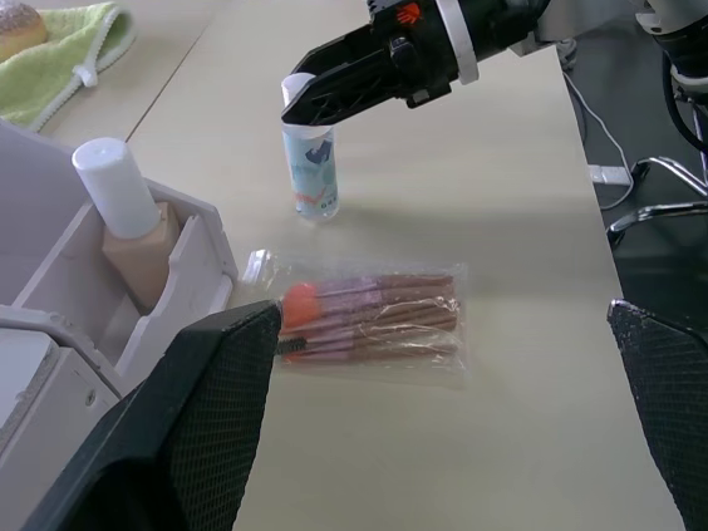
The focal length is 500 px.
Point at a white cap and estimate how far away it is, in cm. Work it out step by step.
Pixel: (104, 162)
Endpoints: (93, 140), (141, 236)
Apparent size = sqrt((141 - 93)**2 + (236 - 140)**2) = 107 px
Actual size ~ 4.9 cm
Distance from the camera = focal length * actual size / apparent size = 500 * 4.9 / 107 = 22.9 cm
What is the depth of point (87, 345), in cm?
17.1
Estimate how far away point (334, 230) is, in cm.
34.9
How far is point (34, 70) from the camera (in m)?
0.42
